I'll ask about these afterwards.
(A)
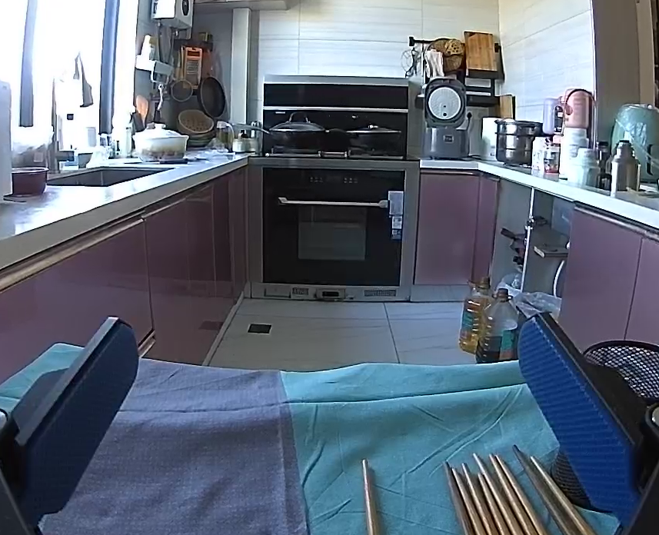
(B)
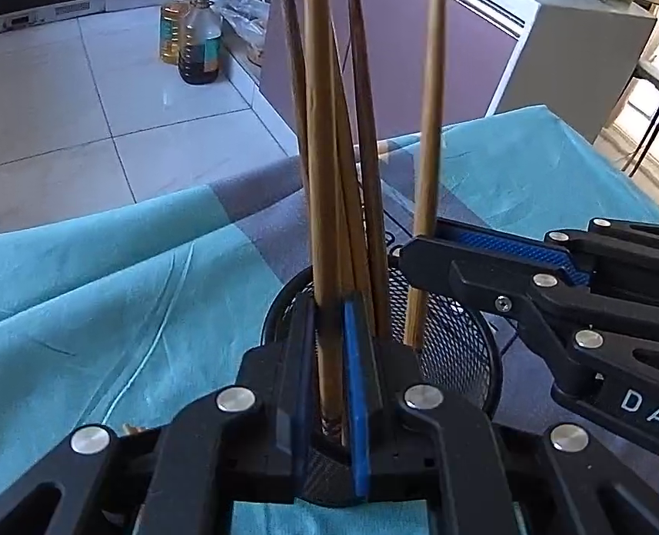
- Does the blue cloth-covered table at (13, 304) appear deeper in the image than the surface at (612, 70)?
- No.
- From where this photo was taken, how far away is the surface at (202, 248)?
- 0.28m.
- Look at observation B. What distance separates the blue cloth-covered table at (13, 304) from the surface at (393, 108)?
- 0.85m.
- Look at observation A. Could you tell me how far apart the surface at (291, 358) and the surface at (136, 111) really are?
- 1.36m.
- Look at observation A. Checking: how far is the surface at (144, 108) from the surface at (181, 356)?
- 1.29m.
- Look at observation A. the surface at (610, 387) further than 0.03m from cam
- Yes.
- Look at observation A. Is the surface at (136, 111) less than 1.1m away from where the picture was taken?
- No.
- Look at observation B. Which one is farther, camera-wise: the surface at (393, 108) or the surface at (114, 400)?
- The surface at (393, 108).
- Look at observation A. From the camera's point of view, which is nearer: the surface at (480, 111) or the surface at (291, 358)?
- The surface at (291, 358).
